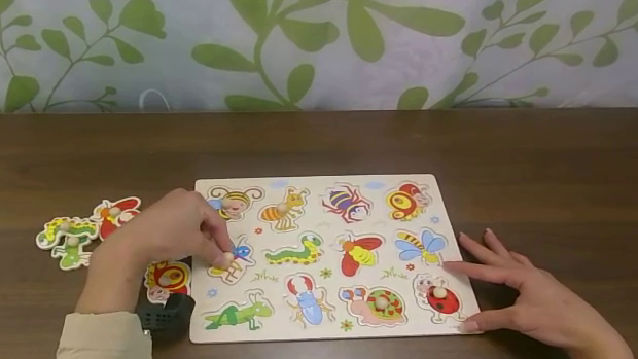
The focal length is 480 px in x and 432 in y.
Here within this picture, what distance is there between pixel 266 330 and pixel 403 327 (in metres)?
0.139

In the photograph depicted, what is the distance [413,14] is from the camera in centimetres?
57.5

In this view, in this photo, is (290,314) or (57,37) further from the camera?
(57,37)

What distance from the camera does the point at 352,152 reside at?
0.650 meters

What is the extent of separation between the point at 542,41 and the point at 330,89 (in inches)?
10.64

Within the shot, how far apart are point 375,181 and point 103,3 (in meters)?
0.394

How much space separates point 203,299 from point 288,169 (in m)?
0.215

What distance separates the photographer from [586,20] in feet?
2.116

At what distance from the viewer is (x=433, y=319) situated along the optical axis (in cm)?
50.2

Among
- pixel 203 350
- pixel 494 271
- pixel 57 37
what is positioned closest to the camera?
pixel 203 350

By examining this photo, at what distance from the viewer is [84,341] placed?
366mm

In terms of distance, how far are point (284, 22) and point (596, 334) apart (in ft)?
1.522

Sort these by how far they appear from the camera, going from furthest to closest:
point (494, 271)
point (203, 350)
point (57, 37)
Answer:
point (57, 37)
point (494, 271)
point (203, 350)

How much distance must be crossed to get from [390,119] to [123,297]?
0.465 m

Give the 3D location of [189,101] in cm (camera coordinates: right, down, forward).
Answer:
(-18.4, -12.3, 68.1)

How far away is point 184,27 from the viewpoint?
22.46 inches

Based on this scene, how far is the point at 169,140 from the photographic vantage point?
2.048ft

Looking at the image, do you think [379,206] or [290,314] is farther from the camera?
[379,206]

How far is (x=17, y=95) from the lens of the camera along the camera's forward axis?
652mm

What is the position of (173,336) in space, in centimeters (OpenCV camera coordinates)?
(-14.5, 17.4, 45.5)

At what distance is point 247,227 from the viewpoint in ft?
1.801

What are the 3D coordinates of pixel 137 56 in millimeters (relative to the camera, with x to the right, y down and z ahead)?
(-233, -174, 608)
